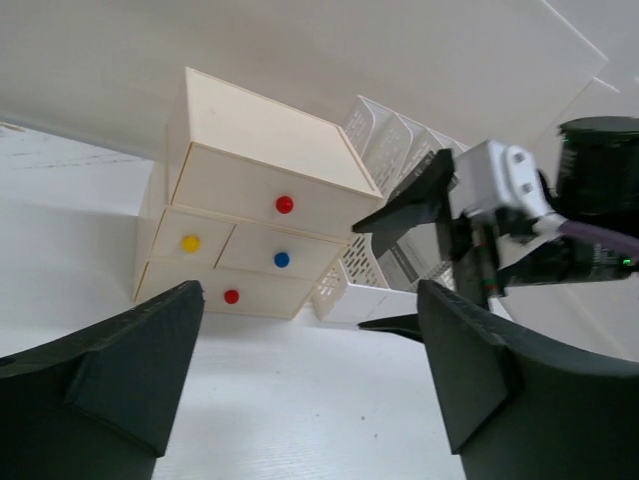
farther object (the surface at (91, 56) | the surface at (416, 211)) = The surface at (91, 56)
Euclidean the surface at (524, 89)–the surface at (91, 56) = 0.84 metres
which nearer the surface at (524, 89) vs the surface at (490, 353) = The surface at (490, 353)
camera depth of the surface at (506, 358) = 0.08 metres
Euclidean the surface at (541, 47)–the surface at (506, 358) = 0.93 metres
